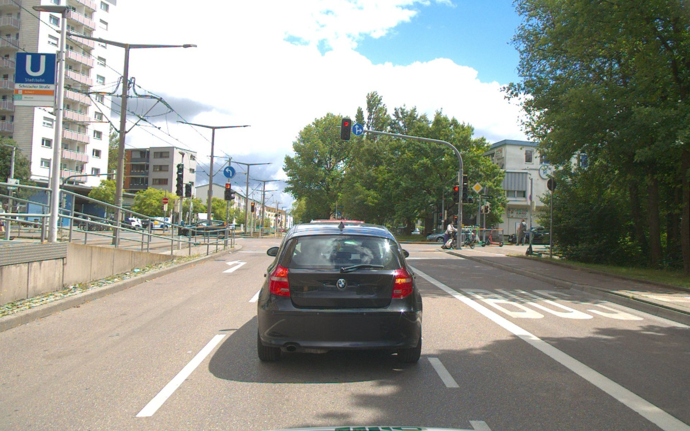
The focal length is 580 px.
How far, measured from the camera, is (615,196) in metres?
20.1

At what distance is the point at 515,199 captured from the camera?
6263cm

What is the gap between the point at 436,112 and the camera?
237 feet

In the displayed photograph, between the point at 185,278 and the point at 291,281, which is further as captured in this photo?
the point at 185,278

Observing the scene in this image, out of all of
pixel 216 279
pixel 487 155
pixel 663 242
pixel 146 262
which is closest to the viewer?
pixel 216 279

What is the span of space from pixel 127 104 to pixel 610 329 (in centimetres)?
2638

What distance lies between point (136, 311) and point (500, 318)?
5731 mm

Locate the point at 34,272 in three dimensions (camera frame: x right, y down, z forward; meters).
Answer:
(-5.04, 0.92, 9.25)

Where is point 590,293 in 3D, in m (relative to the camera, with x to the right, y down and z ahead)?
(5.16, 1.68, 12.48)

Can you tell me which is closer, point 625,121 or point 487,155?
point 625,121

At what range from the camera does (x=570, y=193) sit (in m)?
22.3

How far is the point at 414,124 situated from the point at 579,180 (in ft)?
161

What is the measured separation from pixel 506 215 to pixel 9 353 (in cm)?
6151

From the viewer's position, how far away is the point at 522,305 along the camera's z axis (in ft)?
34.6

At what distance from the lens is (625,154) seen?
17095mm

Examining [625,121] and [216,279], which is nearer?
[216,279]

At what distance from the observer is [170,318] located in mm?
8571

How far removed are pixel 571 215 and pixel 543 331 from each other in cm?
1482

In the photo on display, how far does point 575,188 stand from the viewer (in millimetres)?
21763

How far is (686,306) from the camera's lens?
9.64 m

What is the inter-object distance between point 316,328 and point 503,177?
5511 centimetres

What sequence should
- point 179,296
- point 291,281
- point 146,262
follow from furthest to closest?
point 146,262 > point 179,296 > point 291,281

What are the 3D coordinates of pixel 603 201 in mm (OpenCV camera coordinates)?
(9684, -386, 22186)
